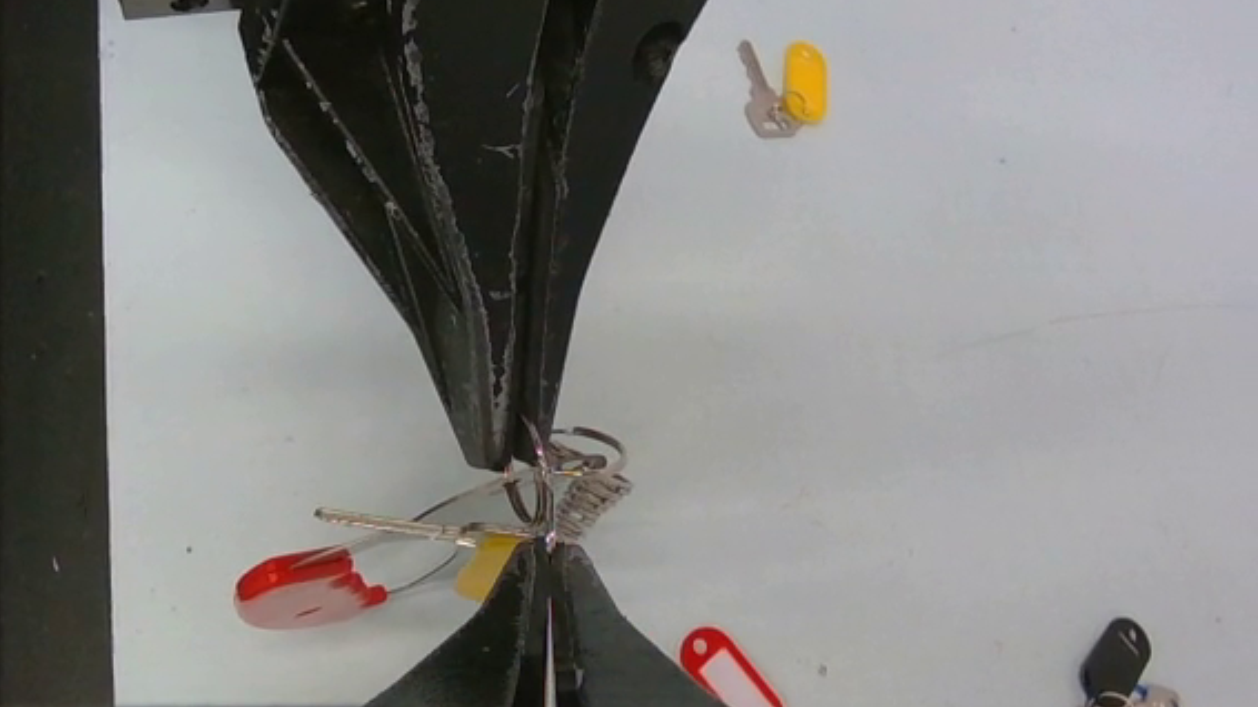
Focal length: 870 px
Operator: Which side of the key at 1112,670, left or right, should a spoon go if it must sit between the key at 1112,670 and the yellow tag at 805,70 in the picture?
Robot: left
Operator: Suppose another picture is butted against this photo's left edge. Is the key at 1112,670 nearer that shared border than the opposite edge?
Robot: no
